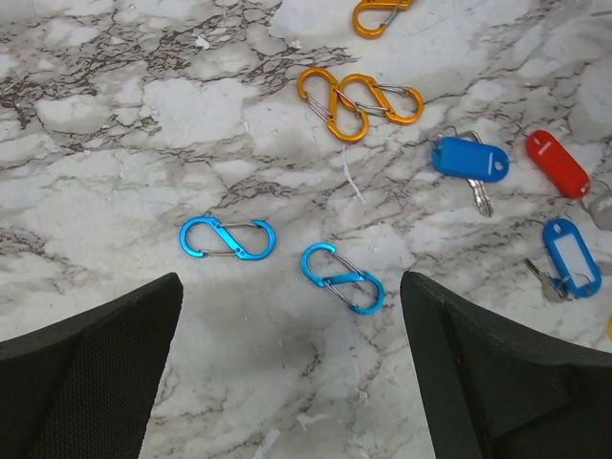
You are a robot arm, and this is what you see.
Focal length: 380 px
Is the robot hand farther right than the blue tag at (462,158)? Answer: No
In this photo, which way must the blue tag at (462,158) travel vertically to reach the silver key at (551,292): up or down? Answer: Down
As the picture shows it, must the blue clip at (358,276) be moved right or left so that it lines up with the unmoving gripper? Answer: Left
